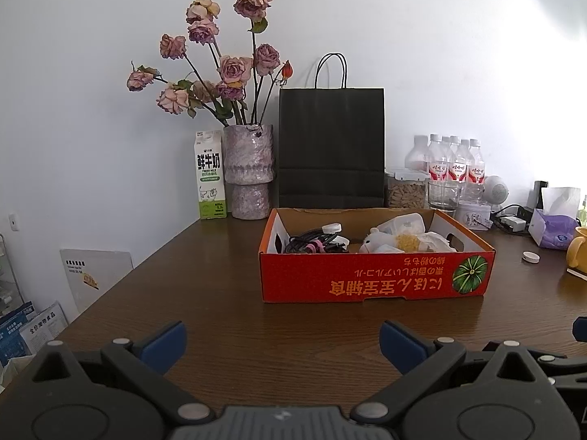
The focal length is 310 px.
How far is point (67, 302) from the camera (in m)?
1.181
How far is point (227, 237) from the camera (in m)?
0.654
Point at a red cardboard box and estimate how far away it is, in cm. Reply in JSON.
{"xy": [375, 278], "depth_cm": 37.2}
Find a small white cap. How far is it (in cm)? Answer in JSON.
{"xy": [531, 257], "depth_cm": 46.4}
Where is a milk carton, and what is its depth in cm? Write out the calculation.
Location: (210, 174)
Edge pixels: (196, 176), (223, 174)
Size in pixels = sqrt((223 - 196)^2 + (176 - 174)^2) = 27 px
True size: about 7.1 cm
Distance = focal length * true size / size in pixels = 310 * 7.1 / 27 = 81.5 cm
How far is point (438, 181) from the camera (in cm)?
70.2
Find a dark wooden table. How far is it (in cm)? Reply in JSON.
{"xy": [225, 341], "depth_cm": 32.7}
